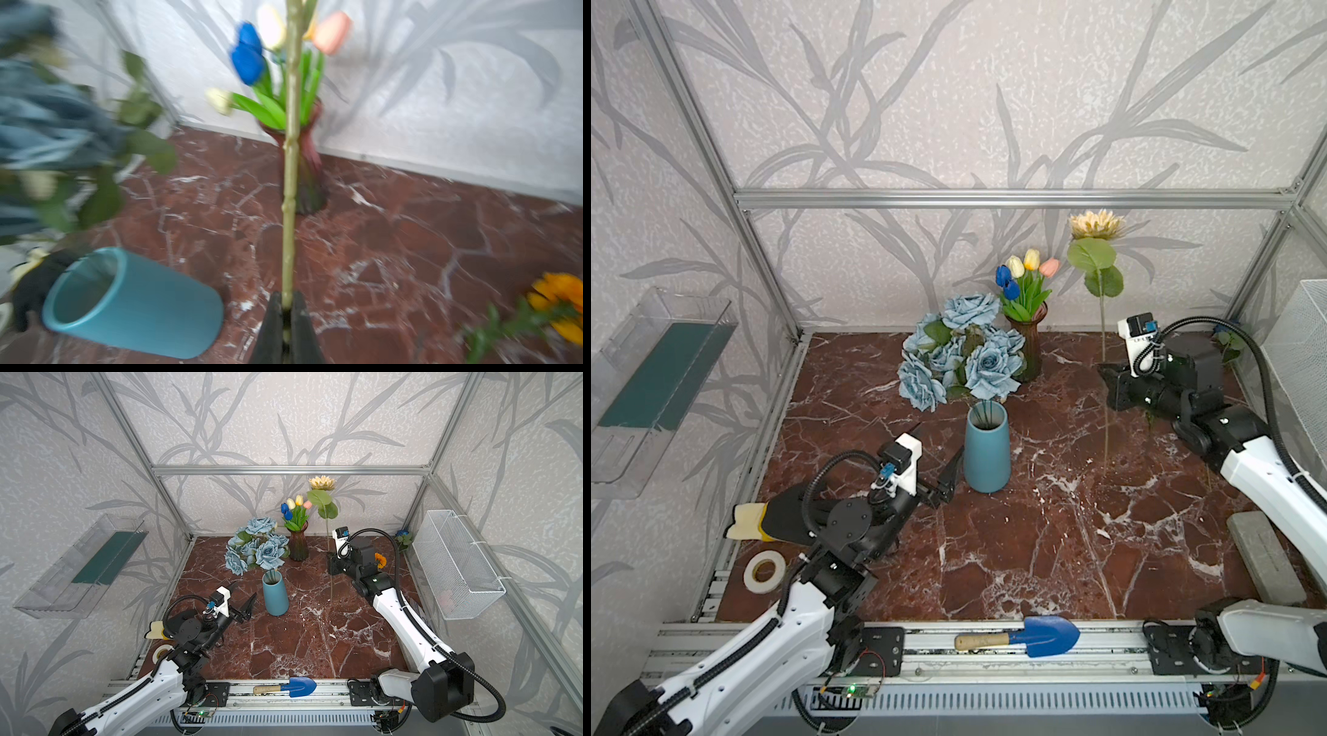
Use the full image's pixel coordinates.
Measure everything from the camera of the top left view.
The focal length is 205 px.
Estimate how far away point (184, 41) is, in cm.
53.5
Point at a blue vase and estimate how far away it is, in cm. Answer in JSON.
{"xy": [132, 299], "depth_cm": 19.9}
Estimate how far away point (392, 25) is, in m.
0.336
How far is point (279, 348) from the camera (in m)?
0.063
